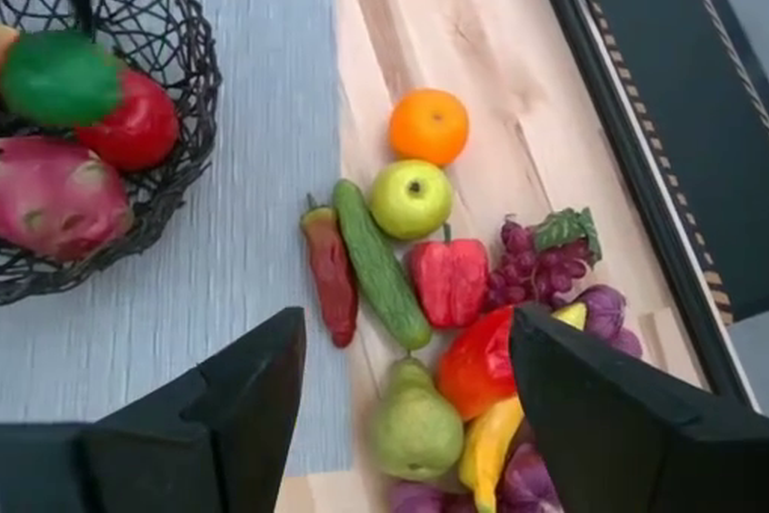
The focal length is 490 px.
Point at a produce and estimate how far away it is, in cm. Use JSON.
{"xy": [412, 190], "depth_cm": 43.3}
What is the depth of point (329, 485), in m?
0.413
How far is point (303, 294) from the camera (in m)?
0.448
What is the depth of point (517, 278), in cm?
44.0
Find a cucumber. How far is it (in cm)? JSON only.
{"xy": [382, 279], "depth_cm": 42.9}
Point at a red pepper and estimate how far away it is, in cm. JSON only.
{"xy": [450, 263], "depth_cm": 41.6}
